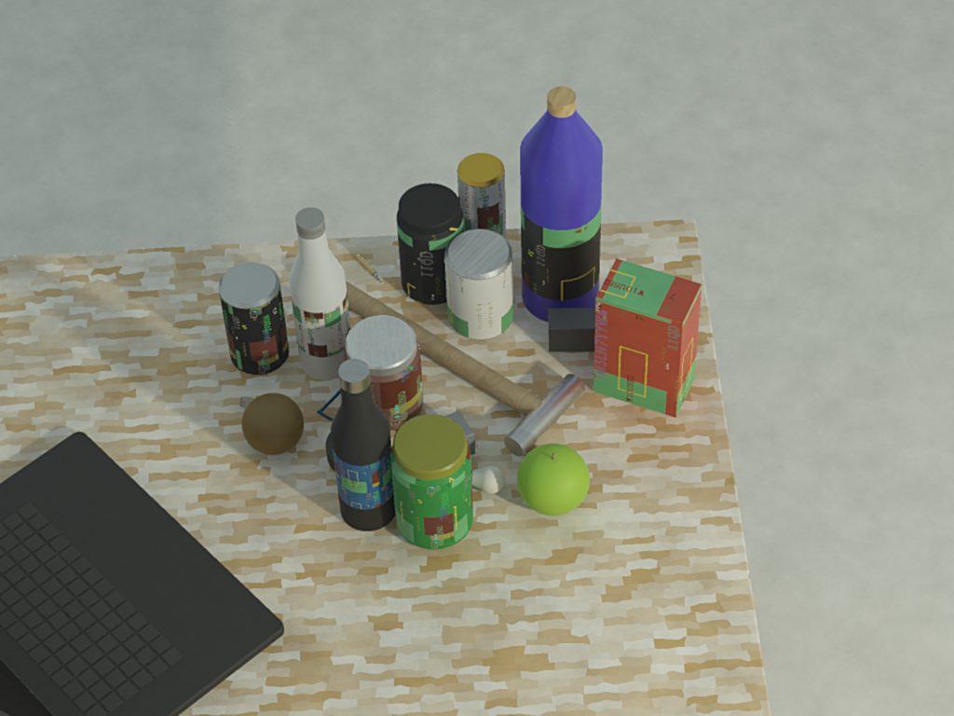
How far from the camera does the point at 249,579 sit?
232.9 cm

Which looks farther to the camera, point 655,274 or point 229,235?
point 229,235

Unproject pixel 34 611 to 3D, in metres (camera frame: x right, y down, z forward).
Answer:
(-0.451, 0.257, 2.296)

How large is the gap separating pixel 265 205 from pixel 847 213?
90.4cm

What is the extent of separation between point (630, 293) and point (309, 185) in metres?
1.292

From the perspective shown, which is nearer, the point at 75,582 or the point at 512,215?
the point at 75,582

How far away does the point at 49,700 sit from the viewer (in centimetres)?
223.0

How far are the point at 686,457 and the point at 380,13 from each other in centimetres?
159.8

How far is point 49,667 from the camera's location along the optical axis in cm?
225.2

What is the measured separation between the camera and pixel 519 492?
7.723 ft

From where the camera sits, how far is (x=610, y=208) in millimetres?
3508

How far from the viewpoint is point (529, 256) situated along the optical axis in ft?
8.122

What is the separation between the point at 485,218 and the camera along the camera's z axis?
2.535 metres

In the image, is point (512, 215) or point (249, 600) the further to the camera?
point (512, 215)

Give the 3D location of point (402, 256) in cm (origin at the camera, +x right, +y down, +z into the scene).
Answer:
(-8.3, -11.3, 251.5)

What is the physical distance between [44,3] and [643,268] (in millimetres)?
1803

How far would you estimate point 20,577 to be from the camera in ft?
7.618
